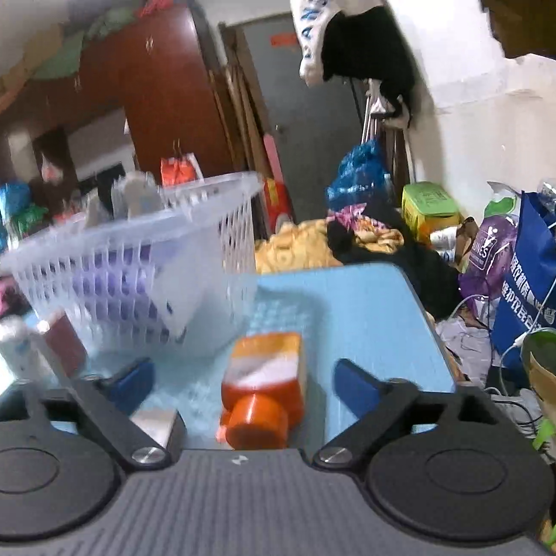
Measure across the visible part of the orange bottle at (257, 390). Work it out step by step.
Physical span ≈ 4.7 cm
Edges: (221, 389), (305, 392)
Apparent span = √((305 − 221)² + (392 − 389)²) = 84 px
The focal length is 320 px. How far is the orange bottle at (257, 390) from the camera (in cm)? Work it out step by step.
Depth = focal length × physical span / apparent span = 320 × 4.7 / 84 = 17.9 cm
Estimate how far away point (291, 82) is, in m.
2.21
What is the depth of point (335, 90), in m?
2.19
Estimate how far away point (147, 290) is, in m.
0.24
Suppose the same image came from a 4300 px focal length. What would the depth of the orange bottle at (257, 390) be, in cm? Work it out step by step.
Depth = focal length × physical span / apparent span = 4300 × 4.7 / 84 = 240.6 cm
